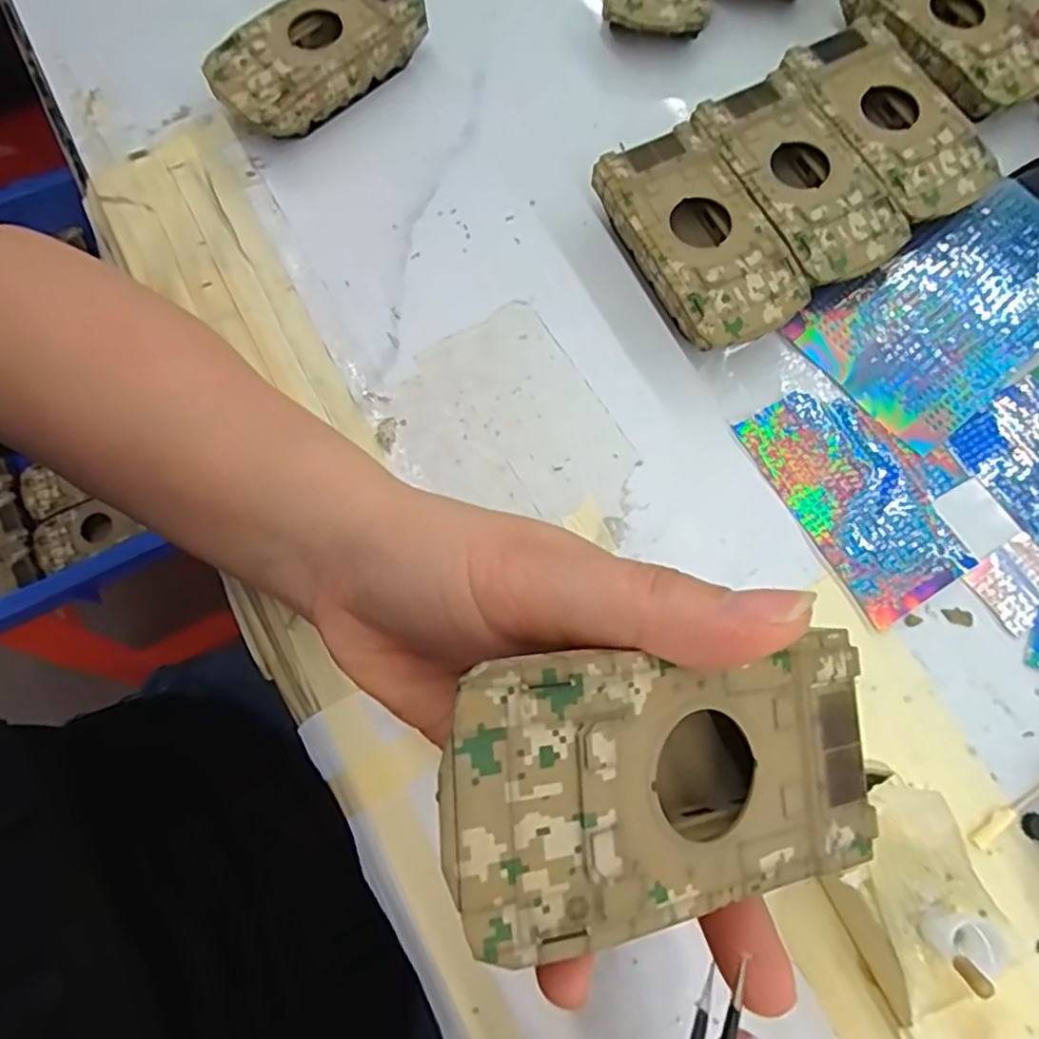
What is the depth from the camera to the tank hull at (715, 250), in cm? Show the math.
Edge pixels: (637, 146), (763, 335)
Physical span across the view ~ 9.4 cm
Apparent span = sqrt((763 - 637)**2 + (335 - 146)**2) = 227 px
Focal length ~ 660 px
Distance = focal length * physical span / apparent span = 660 * 9.4 / 227 = 27.3 cm
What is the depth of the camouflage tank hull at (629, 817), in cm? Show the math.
Edge pixels: (439, 809), (874, 809)
Physical span across the view ~ 8.8 cm
Apparent span = 874 - 439 = 435 px
Distance = focal length * physical span / apparent span = 660 * 8.8 / 435 = 13.4 cm
